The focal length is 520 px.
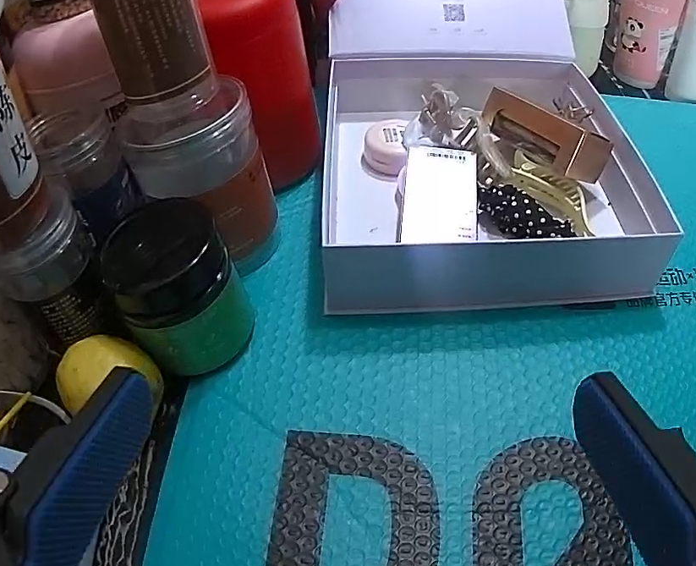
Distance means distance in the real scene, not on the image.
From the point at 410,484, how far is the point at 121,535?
0.499 feet

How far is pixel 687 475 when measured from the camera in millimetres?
71

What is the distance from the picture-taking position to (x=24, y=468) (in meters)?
0.07

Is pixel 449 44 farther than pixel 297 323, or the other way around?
pixel 449 44

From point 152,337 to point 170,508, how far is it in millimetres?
91

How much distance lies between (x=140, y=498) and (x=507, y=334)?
0.23 m

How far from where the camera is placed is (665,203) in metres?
0.29

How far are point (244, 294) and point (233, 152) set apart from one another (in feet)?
0.27

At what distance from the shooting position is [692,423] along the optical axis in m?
0.25

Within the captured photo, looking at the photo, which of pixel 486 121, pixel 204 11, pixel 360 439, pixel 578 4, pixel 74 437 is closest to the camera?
pixel 74 437

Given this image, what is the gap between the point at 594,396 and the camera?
103mm

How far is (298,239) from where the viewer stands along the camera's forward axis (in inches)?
14.26

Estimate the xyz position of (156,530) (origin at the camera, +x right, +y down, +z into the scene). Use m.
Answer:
(-0.097, 0.129, 0.232)

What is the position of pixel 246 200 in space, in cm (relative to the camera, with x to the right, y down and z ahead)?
(-6.2, -5.0, 30.8)

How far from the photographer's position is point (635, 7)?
0.45 meters

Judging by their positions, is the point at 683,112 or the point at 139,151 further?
the point at 683,112

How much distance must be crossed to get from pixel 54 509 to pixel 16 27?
1.113ft

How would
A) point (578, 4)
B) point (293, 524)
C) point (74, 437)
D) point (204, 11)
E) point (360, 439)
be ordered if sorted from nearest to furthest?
point (74, 437)
point (293, 524)
point (360, 439)
point (204, 11)
point (578, 4)

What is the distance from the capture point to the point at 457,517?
0.23 m

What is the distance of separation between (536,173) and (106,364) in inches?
12.47

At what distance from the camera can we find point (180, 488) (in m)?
0.25

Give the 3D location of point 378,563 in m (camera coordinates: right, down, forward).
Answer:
(0.014, 0.133, 0.220)

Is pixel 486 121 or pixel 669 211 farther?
pixel 486 121
